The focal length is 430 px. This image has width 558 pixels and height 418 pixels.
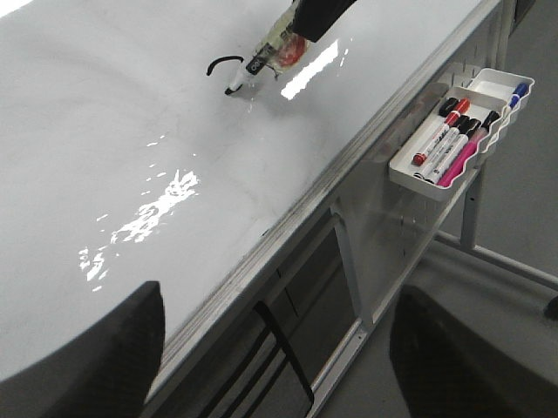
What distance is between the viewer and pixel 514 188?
1355 millimetres

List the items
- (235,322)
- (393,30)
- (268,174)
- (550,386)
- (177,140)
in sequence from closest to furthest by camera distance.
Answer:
(550,386), (177,140), (268,174), (235,322), (393,30)

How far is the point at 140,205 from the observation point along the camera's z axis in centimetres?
31.2

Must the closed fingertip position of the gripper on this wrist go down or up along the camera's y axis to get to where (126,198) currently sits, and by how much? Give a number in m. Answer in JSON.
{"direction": "up", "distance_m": 0.028}

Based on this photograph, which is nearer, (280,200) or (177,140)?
(177,140)

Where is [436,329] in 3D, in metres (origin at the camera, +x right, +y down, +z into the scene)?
(0.032, 0.029, 0.090)

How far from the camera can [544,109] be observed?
1557 mm

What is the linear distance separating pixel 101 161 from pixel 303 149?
0.168m

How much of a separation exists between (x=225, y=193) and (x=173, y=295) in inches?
3.40

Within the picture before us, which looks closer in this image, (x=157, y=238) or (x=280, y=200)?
(x=157, y=238)

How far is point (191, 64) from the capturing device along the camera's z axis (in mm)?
346

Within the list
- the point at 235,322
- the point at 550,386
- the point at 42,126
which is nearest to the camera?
the point at 550,386

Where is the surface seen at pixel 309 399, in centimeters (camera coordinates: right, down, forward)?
(4.2, 29.3, 61.1)

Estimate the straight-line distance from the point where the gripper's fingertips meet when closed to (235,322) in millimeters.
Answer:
313

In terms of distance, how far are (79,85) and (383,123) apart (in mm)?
270

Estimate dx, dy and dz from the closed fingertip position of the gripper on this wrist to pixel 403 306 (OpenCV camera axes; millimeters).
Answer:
(30, -5, -11)

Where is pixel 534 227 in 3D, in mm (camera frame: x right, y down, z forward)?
(733, 104, 1250)

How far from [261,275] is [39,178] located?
0.568 ft

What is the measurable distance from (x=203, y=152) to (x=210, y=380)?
21.8 cm

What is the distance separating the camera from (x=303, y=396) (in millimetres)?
591

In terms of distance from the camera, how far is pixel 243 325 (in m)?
0.424

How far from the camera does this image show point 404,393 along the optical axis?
4.15 inches

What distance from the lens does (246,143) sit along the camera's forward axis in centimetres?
35.9

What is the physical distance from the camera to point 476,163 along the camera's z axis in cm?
60.2

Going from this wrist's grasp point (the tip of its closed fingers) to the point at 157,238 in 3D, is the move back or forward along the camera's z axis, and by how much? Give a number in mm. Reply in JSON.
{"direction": "forward", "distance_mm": 198}

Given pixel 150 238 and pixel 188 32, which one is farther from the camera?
pixel 188 32

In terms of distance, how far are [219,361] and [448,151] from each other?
0.390 metres
